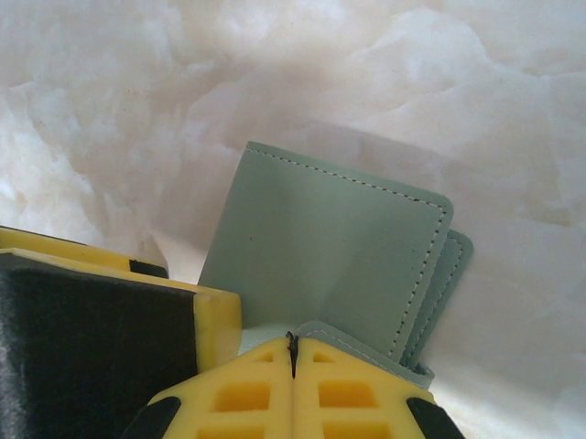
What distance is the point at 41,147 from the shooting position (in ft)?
0.646

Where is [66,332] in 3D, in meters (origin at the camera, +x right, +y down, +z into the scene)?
(-0.038, 0.018, 0.060)

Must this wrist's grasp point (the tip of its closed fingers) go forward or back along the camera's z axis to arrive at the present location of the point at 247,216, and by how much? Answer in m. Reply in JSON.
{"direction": "forward", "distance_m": 0.025}

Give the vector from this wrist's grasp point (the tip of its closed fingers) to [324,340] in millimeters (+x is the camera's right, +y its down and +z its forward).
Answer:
(8, -3, 6)

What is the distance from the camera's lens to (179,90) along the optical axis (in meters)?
0.157

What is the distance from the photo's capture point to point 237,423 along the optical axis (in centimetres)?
5.8

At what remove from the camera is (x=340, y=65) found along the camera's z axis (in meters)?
0.127

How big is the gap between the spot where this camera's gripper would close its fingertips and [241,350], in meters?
0.028

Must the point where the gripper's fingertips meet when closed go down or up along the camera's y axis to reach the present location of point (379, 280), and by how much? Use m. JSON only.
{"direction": "up", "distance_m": 0.019}

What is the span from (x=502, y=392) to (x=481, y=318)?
22 millimetres

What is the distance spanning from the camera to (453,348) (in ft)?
0.358

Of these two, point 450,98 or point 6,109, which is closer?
point 450,98

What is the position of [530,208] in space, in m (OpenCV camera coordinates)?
(0.068, -0.004, 0.102)

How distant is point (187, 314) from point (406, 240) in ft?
0.195

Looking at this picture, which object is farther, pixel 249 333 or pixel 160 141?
pixel 160 141

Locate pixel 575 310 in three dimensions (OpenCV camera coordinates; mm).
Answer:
(77, 24, 97)

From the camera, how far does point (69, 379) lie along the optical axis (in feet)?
0.199

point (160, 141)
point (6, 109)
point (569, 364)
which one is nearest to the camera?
point (569, 364)

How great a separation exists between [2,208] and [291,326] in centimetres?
20.3

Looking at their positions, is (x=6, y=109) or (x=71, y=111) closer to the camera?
(x=71, y=111)

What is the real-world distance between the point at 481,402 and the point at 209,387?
84 millimetres

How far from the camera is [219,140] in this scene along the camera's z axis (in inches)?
5.80

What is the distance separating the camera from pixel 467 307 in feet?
0.354

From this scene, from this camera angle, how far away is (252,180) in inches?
4.69

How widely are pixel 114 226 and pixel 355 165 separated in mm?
118

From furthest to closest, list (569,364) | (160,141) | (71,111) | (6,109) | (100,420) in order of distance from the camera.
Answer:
(6,109) > (71,111) > (160,141) > (569,364) > (100,420)

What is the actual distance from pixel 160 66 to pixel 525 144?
148 mm
